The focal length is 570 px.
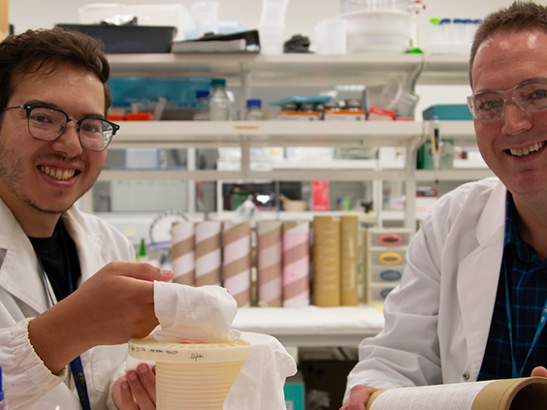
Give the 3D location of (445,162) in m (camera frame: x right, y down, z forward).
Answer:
(0.86, -0.21, 2.83)

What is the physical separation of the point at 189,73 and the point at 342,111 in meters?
0.83

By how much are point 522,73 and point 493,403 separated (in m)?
0.79

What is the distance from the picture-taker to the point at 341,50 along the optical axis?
8.61 ft

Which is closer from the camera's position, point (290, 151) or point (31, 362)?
point (31, 362)

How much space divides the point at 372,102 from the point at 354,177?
38 cm

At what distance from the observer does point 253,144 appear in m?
3.01

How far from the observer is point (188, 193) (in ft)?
17.4

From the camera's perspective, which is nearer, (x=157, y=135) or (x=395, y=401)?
(x=395, y=401)

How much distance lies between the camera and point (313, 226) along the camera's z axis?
2504mm

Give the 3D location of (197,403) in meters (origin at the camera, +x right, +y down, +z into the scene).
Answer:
(-0.09, 0.24, 0.67)

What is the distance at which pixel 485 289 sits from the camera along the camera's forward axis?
4.38 feet

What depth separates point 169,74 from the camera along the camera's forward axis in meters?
2.84

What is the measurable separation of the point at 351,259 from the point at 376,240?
0.54 ft

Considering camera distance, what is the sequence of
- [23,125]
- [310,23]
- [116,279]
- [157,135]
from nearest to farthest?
[116,279] < [23,125] < [157,135] < [310,23]

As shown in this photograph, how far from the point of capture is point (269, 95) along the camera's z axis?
5528mm

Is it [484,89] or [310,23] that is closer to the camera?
[484,89]

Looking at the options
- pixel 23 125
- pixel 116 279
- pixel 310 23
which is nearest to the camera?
pixel 116 279

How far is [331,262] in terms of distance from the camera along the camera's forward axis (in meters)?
2.45

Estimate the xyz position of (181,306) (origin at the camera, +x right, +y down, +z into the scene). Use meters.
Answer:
(-0.12, 0.13, 0.74)

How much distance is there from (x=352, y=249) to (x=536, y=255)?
119cm

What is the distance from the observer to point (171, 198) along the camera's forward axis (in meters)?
5.36

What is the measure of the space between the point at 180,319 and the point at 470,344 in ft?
2.73
